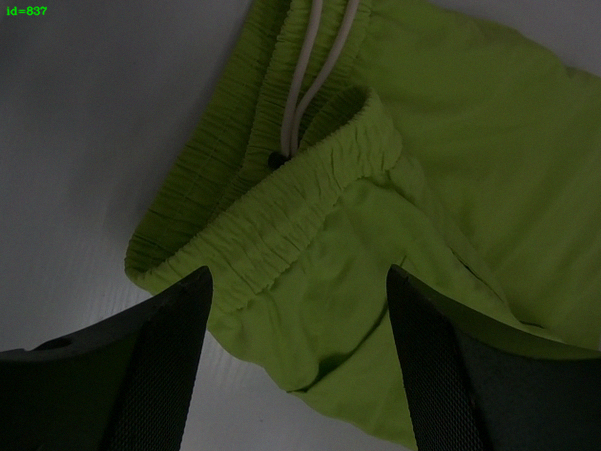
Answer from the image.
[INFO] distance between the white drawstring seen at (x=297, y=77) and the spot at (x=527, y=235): 26.7 cm
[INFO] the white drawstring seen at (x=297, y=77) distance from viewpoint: 20.2 cm
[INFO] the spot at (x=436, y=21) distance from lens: 21.1 cm
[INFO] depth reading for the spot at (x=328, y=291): 22.4 cm
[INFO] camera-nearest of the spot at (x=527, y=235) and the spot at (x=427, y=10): The spot at (x=427, y=10)
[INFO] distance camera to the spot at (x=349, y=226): 21.8 cm
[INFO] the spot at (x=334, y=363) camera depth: 24.5 cm
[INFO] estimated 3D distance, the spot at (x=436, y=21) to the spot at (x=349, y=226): 12.6 cm
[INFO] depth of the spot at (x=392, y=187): 22.5 cm
